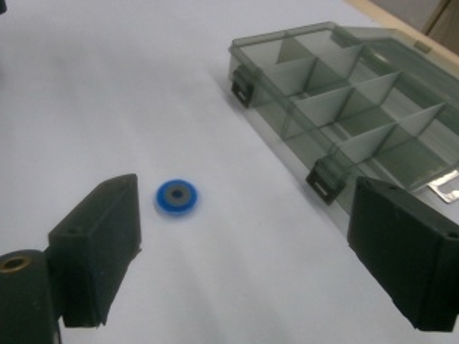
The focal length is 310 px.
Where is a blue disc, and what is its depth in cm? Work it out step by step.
Pixel: (177, 194)
Endpoints: (157, 197), (197, 197)
Size in pixels = 197 - 157 = 40 px
Real size ≈ 2.8 cm
Depth = focal length · real size / size in pixels = 310 · 2.8 / 40 = 21.7 cm
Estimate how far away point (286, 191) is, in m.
0.238
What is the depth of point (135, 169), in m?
0.236
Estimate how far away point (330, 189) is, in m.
0.219
